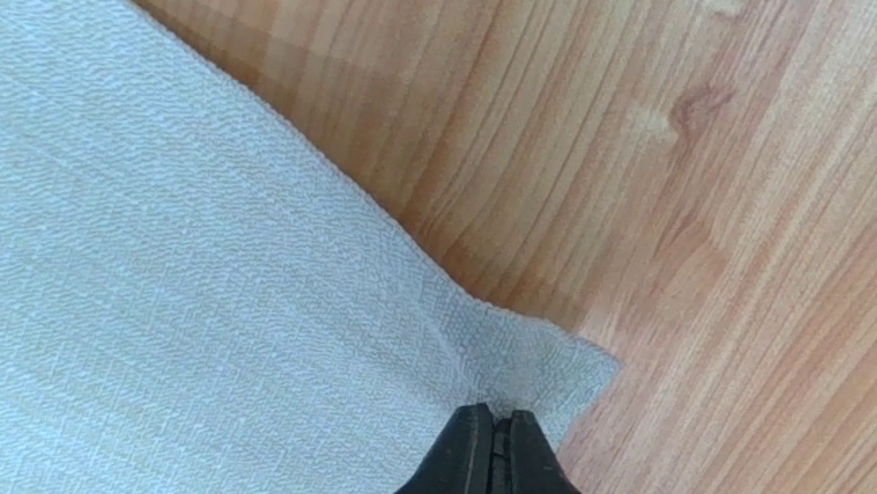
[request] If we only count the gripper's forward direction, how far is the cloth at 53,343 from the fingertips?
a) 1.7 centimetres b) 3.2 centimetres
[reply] b) 3.2 centimetres
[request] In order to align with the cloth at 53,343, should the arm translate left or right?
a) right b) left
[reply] b) left
